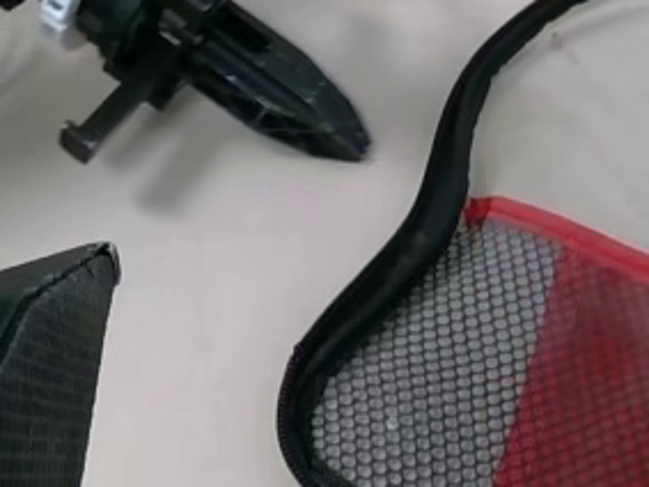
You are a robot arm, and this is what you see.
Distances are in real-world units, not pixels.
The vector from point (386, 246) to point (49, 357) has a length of 21 centimeters.
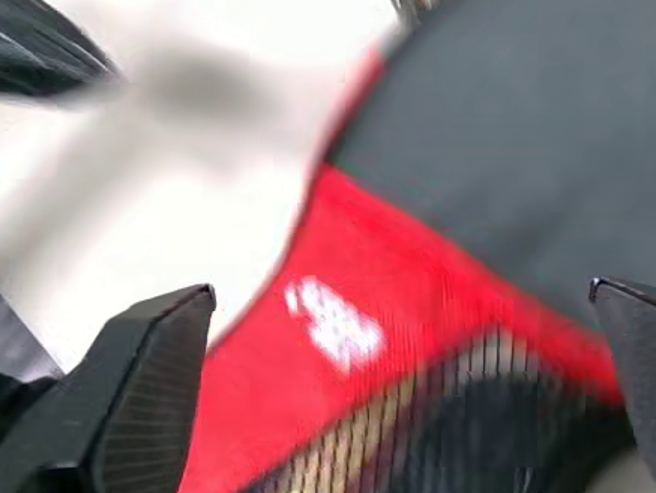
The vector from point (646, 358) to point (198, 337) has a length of 7 centimeters.
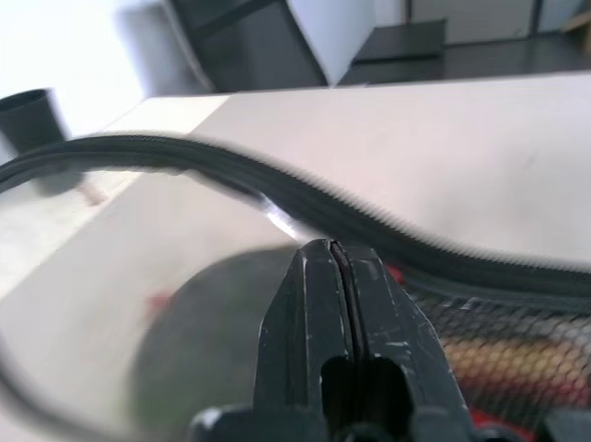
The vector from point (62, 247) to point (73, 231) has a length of 3 centimeters.
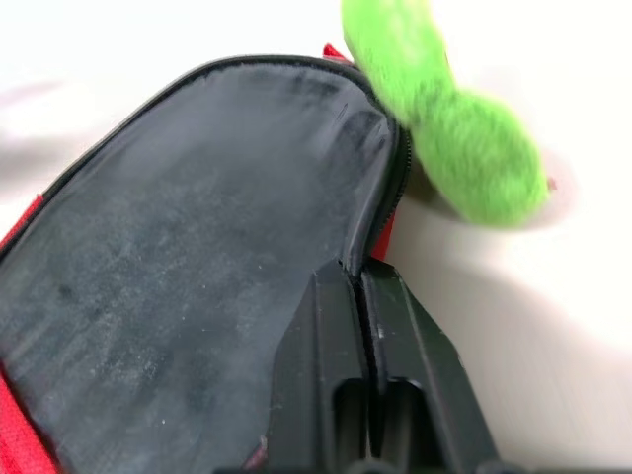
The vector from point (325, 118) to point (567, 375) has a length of 11 centimeters.
